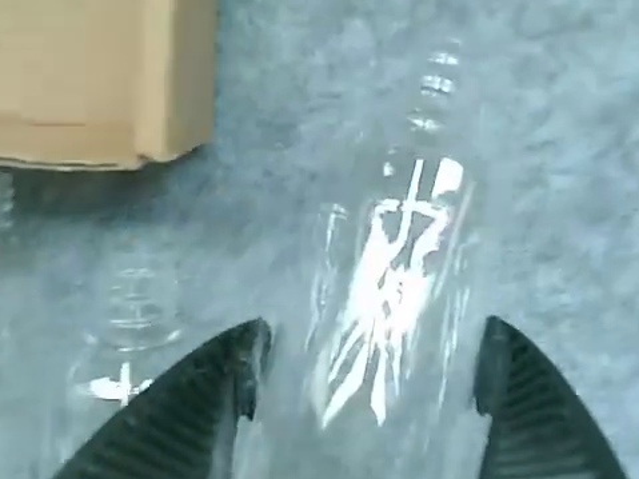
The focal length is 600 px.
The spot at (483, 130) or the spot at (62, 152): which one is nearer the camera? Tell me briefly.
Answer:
The spot at (62, 152), it seems.
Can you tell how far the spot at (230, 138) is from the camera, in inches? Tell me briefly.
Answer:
That's 6.0 in.
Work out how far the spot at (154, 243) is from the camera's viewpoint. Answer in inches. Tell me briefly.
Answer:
Roughly 6.3 in.
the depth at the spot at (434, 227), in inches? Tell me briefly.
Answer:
It's 6.0 in away.
